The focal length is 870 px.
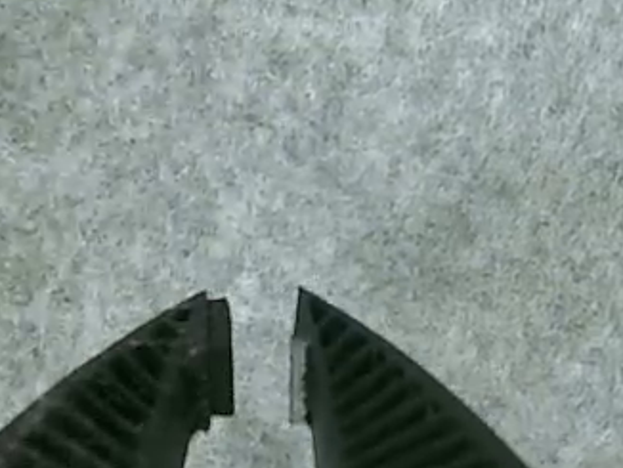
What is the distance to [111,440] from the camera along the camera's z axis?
0.334 feet

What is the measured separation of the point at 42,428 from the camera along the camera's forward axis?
10.1cm

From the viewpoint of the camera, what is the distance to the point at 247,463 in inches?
6.94

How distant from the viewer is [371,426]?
105 millimetres

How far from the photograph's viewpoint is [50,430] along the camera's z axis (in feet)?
0.331

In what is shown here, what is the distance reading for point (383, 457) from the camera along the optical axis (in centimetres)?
10.0
